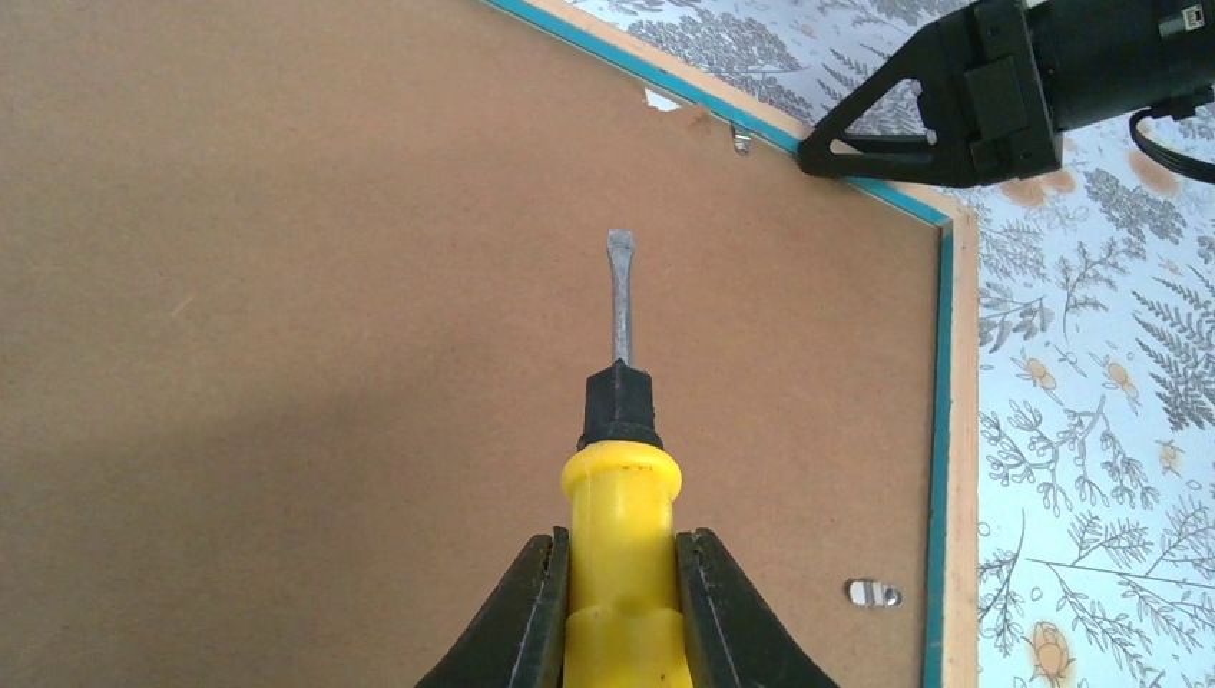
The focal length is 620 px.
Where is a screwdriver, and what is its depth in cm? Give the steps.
Pixel: (622, 479)
Opposite edges: (569, 460), (672, 459)
Size in pixels = √((672 − 569)² + (460 − 459)²) = 103 px
True size ≈ 1.6 cm
Depth = focal length × true size ÷ size in pixels = 620 × 1.6 ÷ 103 = 9.6 cm
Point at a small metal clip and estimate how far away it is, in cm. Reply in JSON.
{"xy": [871, 594], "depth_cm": 22.0}
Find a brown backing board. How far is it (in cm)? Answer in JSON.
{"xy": [323, 185], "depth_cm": 23.0}
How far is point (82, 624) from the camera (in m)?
0.154
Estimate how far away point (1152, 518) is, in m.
0.285
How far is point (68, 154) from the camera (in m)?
0.207
